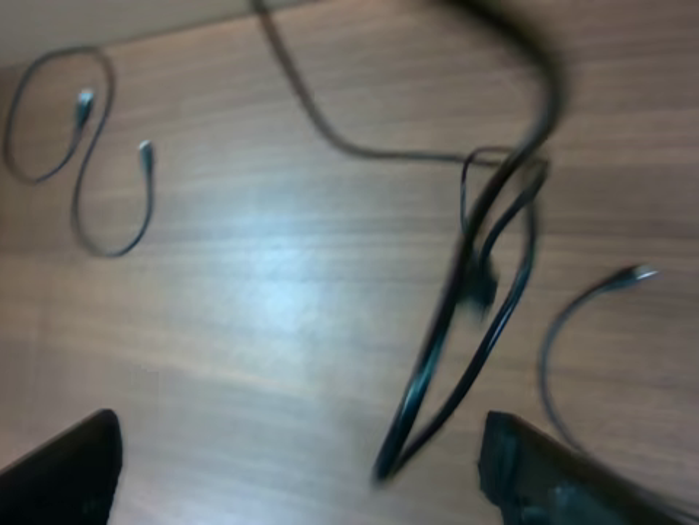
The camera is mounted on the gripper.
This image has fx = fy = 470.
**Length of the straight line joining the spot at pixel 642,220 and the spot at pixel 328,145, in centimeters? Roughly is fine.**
26

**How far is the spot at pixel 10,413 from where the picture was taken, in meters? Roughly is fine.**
0.54

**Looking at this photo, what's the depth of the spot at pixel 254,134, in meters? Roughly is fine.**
0.47

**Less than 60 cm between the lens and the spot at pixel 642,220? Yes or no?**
yes

